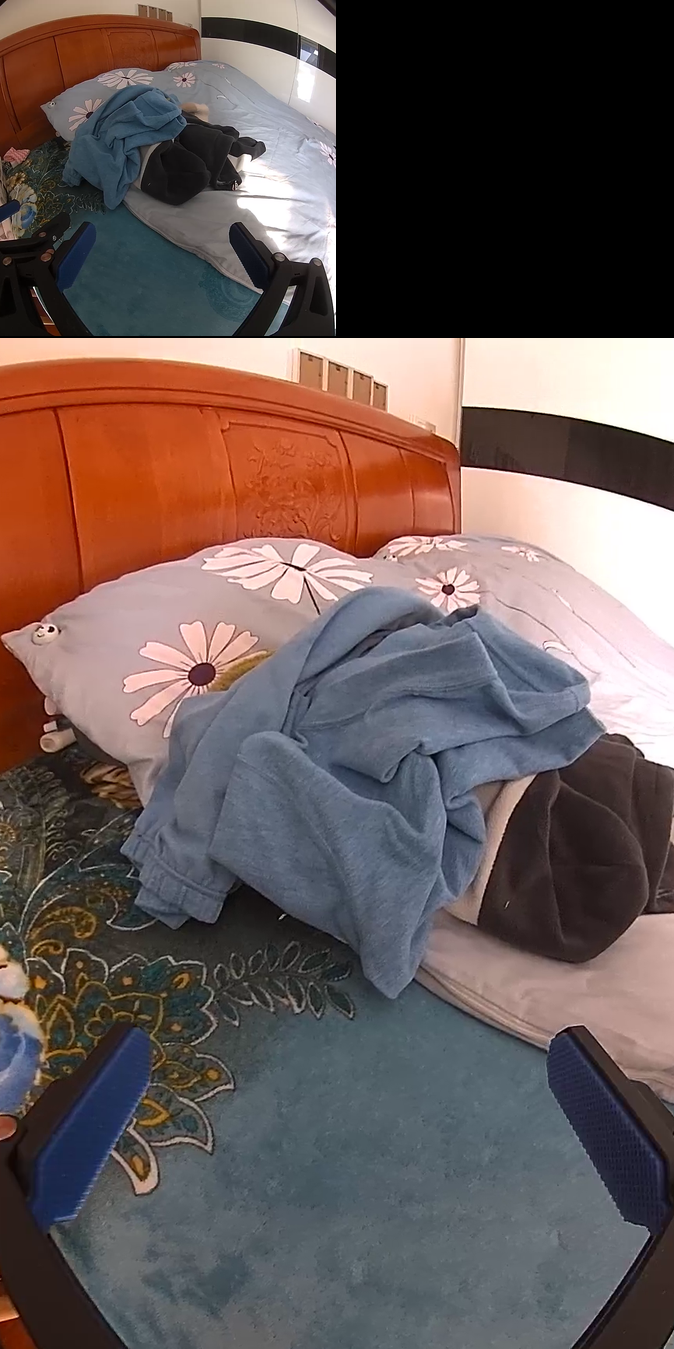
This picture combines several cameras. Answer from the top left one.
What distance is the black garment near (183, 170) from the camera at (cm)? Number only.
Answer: 33.0
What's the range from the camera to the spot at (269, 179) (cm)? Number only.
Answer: 37.8
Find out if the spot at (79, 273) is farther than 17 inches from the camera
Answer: no
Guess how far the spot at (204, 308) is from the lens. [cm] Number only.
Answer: 17.7
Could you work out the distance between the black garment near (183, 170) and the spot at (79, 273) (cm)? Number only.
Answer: 29.6
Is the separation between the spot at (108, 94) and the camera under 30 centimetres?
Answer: no
